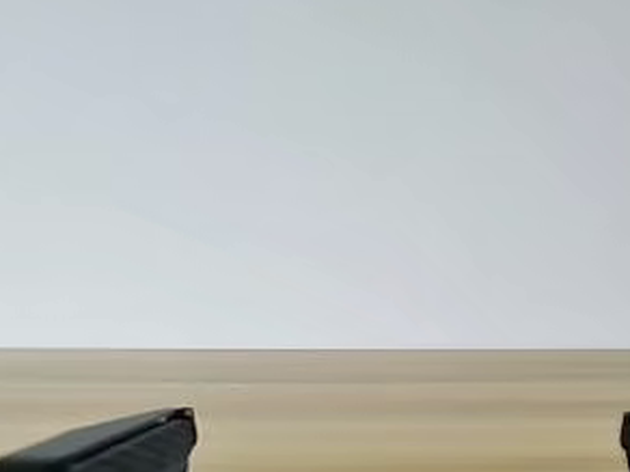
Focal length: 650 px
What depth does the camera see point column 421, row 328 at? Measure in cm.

58.6 centimetres

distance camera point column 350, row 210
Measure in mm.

579 millimetres

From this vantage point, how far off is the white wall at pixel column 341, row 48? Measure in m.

0.571 metres

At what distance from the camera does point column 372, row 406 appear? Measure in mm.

453 millimetres

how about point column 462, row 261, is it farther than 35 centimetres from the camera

Yes

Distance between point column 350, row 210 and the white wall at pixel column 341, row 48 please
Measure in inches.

5.1 inches

